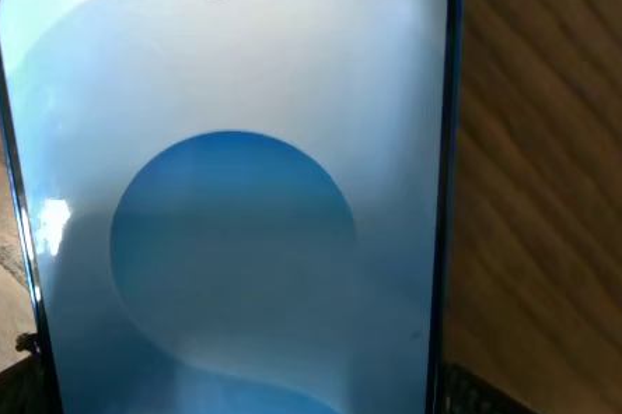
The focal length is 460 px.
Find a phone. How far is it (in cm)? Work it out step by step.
Location: (227, 102)
Edges: (18, 223), (447, 223)
Apparent size = 447 − 18 = 429 px
Physical size ≈ 7.7 cm
Depth = focal length × physical size ÷ apparent size = 460 × 7.7 ÷ 429 = 8.3 cm
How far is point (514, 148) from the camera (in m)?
0.09
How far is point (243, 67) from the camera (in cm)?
7.4
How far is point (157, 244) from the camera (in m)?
0.08
